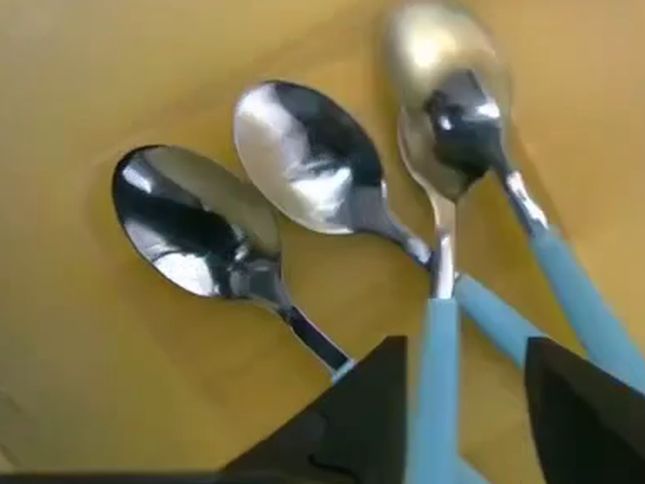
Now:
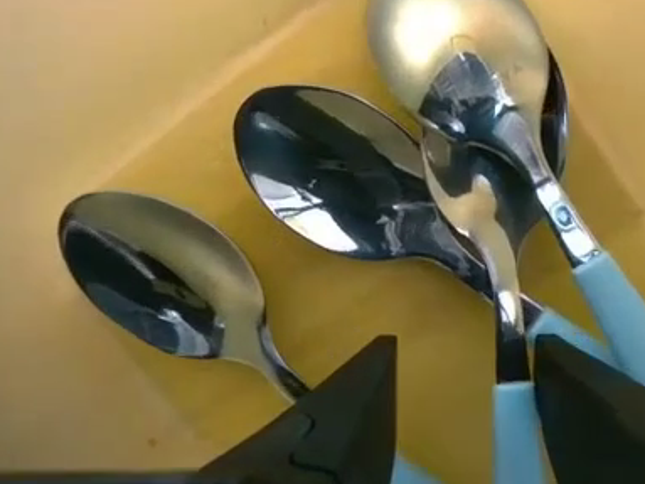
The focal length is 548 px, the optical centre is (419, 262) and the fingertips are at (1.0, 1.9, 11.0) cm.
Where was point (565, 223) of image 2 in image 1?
[527, 205]
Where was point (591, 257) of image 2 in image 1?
[545, 238]
